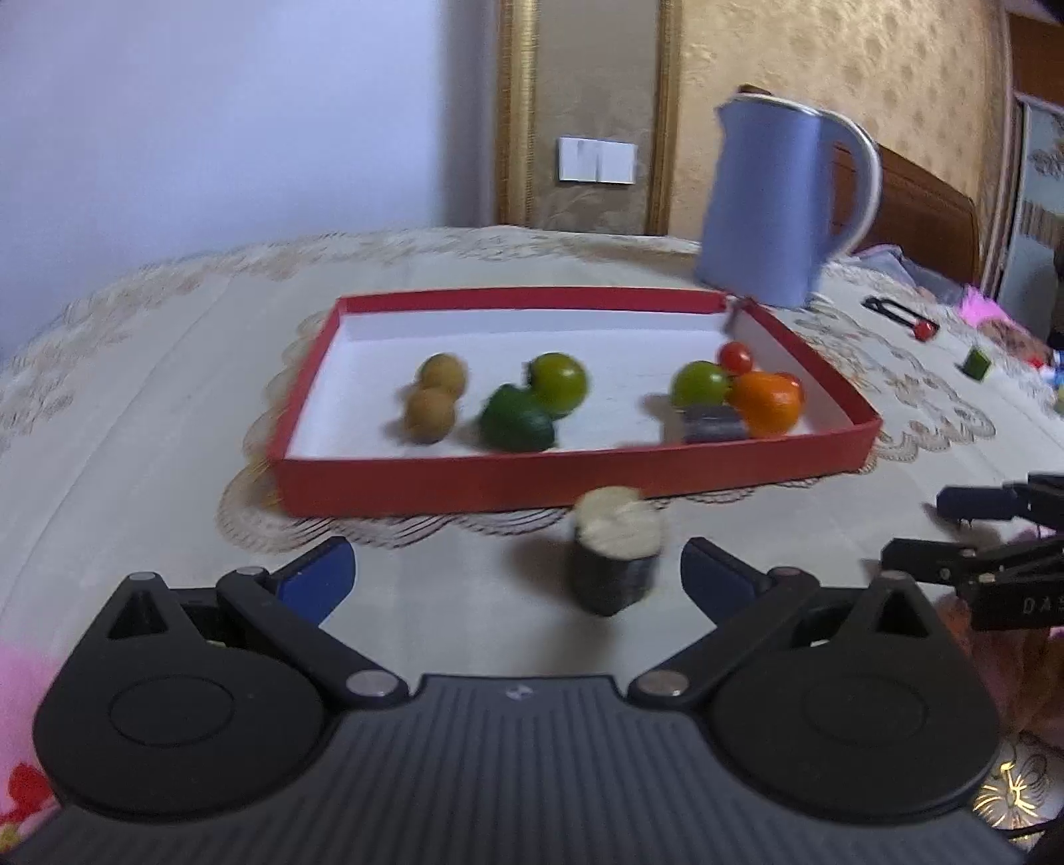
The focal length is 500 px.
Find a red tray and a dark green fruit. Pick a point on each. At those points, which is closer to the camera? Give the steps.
Red tray: pixel (364, 388), depth: about 28.6 cm
Dark green fruit: pixel (515, 422), depth: about 22.8 cm
Depths: 22.8 < 28.6
Answer: dark green fruit
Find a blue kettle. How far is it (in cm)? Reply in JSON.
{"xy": [766, 232], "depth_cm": 44.3}
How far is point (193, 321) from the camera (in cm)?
38.4
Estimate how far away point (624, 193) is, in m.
0.944
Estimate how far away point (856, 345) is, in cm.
40.0
